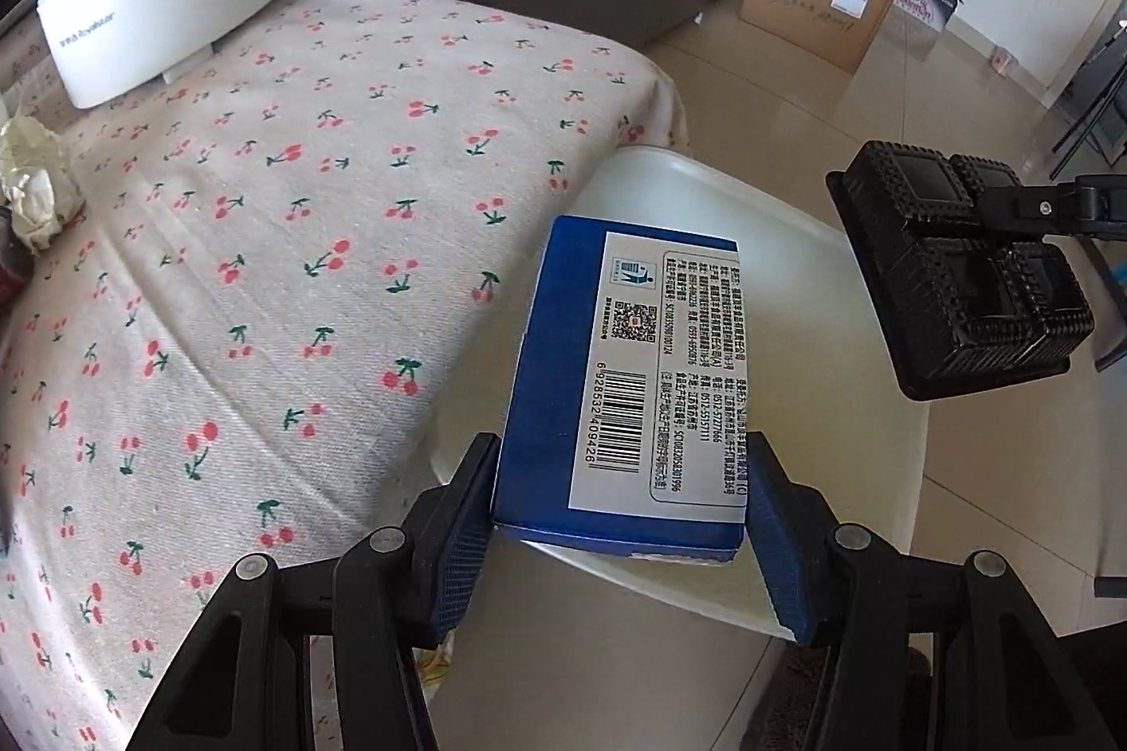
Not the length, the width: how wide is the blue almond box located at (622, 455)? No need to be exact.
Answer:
approximately 5 cm
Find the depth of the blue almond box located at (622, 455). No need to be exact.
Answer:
approximately 9 cm
